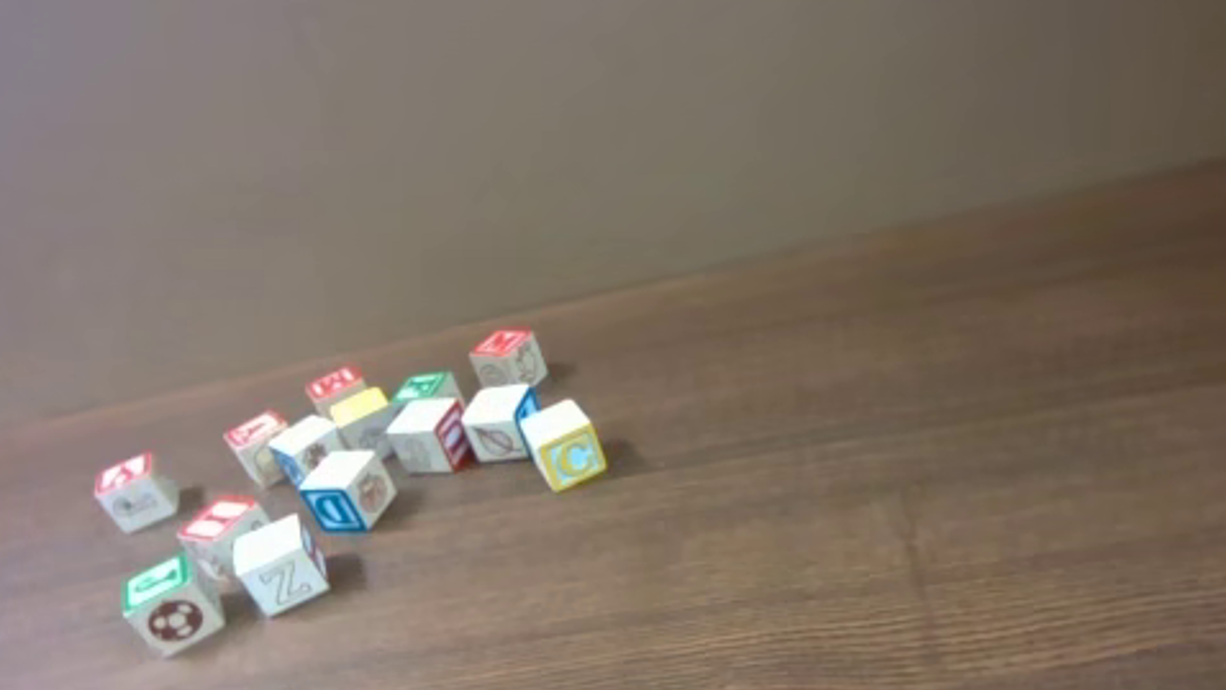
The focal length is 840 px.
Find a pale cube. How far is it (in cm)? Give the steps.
Location: (137, 496)
Edge pixels: (103, 510), (167, 478)
Apparent span = √((167 - 103)² + (510 - 478)²) = 72 px
Physical span ≈ 3.8 cm
Depth = focal length × physical span / apparent span = 840 × 3.8 / 72 = 44.3 cm
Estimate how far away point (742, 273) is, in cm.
58.3
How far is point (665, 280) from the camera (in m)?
0.601
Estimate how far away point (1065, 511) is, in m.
0.326
